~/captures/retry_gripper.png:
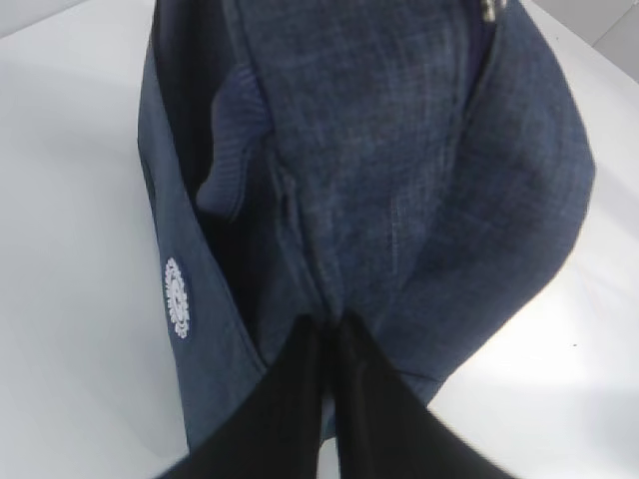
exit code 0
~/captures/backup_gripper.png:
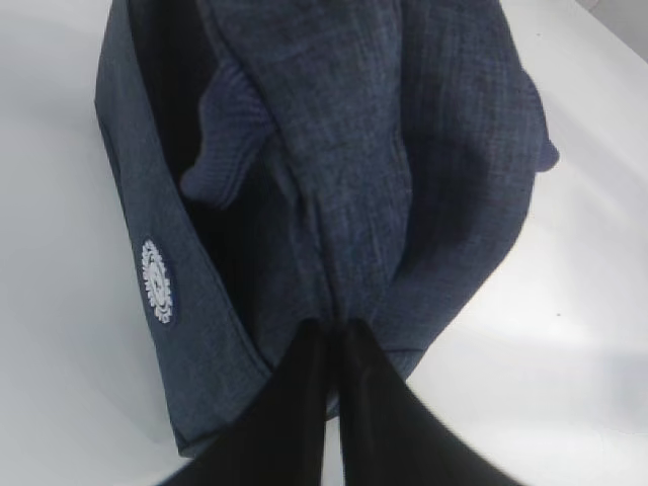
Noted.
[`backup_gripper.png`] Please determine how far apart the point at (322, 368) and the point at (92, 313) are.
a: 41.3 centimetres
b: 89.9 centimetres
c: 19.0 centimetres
c

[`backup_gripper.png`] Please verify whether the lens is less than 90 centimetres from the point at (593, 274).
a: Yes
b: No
a

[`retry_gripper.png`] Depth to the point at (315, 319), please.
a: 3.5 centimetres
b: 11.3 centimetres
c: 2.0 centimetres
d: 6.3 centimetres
b

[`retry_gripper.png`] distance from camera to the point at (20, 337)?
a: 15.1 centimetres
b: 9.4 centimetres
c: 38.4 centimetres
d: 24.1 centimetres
d

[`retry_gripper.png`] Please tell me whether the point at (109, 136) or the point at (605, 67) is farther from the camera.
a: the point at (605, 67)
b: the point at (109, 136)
a

